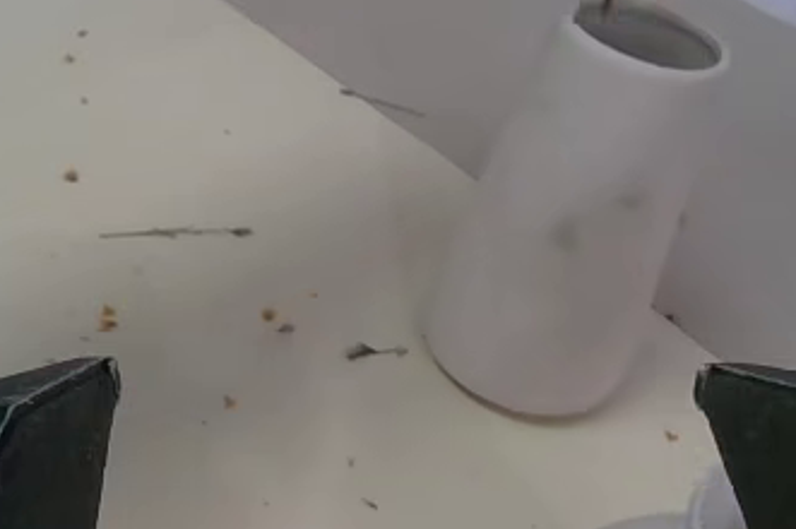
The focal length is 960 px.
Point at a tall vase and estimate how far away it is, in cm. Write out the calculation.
Location: (537, 311)
Opposite edges: (499, 405), (661, 9)
Size in pixels = √((661 - 499)² + (405 - 9)²) = 428 px
Actual size ≈ 14.5 cm
Distance from the camera = focal length · actual size / size in pixels = 960 · 14.5 / 428 = 32.5 cm
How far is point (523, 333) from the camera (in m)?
0.327
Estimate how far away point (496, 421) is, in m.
0.352
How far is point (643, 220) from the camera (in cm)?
30.1
